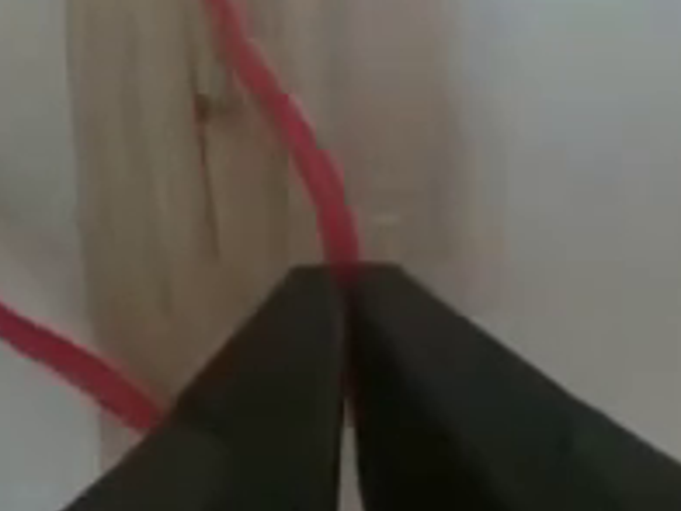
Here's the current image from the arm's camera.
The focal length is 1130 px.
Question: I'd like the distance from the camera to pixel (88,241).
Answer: 115 millimetres

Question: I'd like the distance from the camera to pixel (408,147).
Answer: 116 millimetres

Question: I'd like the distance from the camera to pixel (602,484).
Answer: 69 millimetres

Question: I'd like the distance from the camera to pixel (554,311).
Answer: 122 millimetres

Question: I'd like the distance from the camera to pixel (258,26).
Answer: 111 millimetres

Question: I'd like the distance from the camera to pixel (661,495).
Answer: 68 millimetres

